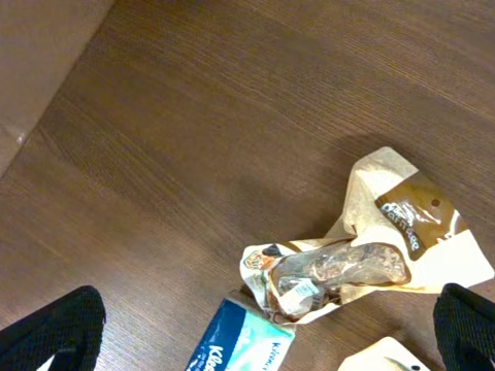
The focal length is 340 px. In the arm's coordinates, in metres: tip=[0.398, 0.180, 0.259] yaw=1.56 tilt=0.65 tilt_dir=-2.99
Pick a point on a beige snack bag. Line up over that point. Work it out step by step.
Beige snack bag: pixel (398, 245)
Where the gripper would land: (305, 265)
Gap right in the picture ~ 0.083 m
Gap up in the picture ~ 0.019 m
Picture right, in the arm's axes = (cos(yaw), sin(yaw)) = (cos(1.56), sin(1.56)) = (0.011, 1.000)
Picture up, in the arm's axes = (-sin(yaw), cos(yaw)) = (-1.000, 0.011)
Move = gap right * picture right + gap up * picture up = 0.083 * (0.011, 1.000) + 0.019 * (-1.000, 0.011) = (-0.018, 0.083) m
New position = tip + move = (0.398, 0.180) + (-0.018, 0.083) = (0.380, 0.263) m
Length of the move = sqrt((-0.018)**2 + 0.083**2) = 0.085 m
Lined up to begin with (within 0.02 m)? 0.085 >= 0.02, so no
